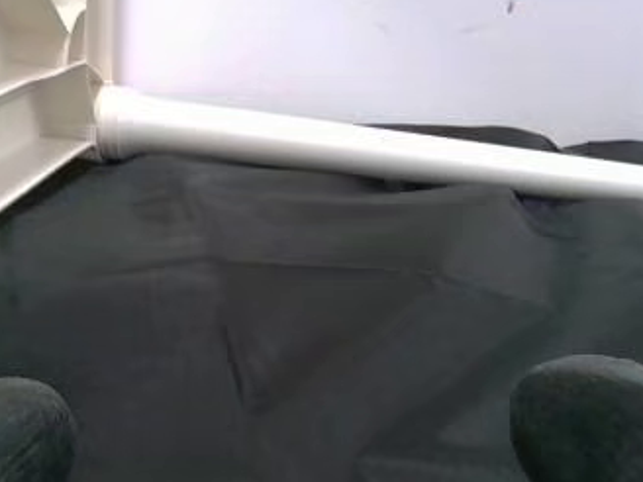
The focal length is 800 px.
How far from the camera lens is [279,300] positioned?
0.294 m

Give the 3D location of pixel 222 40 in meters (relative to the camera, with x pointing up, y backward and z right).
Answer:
(0.140, -0.571, -0.070)

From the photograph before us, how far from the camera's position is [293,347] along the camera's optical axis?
0.259 metres

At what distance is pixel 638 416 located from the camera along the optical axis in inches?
3.25

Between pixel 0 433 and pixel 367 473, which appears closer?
pixel 0 433

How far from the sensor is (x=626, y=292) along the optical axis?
0.340 metres

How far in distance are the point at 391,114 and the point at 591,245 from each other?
0.257 meters

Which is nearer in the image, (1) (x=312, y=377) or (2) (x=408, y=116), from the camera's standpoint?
(1) (x=312, y=377)

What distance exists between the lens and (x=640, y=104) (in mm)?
676

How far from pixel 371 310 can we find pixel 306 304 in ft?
0.078

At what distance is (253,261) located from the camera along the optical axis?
1.078 ft

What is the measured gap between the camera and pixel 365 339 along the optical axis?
0.891 feet

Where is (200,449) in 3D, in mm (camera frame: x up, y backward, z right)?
(-53, -197, -30)

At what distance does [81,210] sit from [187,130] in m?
0.107

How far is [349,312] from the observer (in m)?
0.291

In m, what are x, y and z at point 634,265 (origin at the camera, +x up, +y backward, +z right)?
(-0.012, -0.376, 0.139)

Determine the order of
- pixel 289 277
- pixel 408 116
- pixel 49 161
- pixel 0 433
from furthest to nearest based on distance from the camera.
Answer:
pixel 408 116 > pixel 49 161 > pixel 289 277 > pixel 0 433

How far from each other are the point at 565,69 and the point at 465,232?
1.044 ft

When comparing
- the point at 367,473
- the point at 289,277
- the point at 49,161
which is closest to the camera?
the point at 367,473

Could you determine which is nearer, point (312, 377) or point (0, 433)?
point (0, 433)

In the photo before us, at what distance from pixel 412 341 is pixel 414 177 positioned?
0.691 ft

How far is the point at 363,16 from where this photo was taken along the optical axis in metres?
0.598

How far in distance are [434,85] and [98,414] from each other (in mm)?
471
